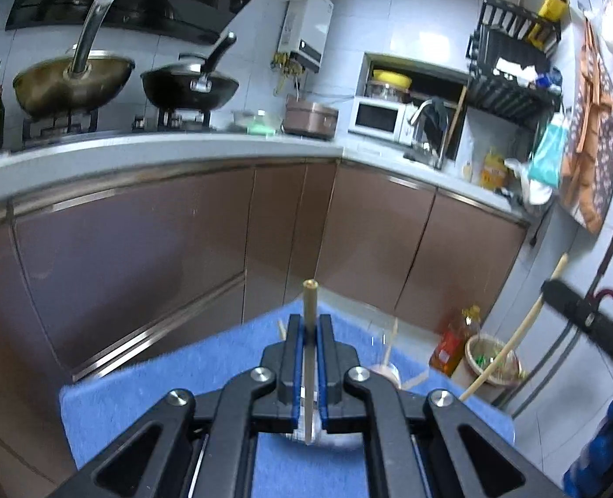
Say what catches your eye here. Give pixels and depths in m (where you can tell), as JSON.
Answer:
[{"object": "wooden chopstick", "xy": [311, 296], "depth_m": 0.114}, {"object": "blue towel", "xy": [174, 381], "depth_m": 0.354}, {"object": "utensil holder", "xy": [384, 370]}]

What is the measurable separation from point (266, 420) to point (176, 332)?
2.000 ft

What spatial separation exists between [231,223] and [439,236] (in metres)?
0.856

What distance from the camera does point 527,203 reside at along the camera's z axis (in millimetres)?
741

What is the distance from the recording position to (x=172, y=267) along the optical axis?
1.690 ft

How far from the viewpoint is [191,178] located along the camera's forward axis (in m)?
0.481

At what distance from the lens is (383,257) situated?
1.204 meters

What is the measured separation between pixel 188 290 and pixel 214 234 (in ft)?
0.480

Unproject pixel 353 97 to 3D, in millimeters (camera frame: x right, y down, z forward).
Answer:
(301, -985, 1527)

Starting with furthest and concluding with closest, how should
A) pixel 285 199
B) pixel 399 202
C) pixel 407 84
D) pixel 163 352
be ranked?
1. pixel 407 84
2. pixel 399 202
3. pixel 285 199
4. pixel 163 352

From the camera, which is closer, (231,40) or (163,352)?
(231,40)

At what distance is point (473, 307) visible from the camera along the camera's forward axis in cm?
95.1

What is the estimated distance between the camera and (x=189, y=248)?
54.4 centimetres

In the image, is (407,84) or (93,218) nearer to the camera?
(93,218)

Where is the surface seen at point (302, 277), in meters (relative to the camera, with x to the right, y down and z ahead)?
(-0.019, 0.136, 1.275)

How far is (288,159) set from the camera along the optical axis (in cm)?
78.9

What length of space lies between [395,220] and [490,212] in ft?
1.393

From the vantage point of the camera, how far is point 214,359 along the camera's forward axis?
421 millimetres
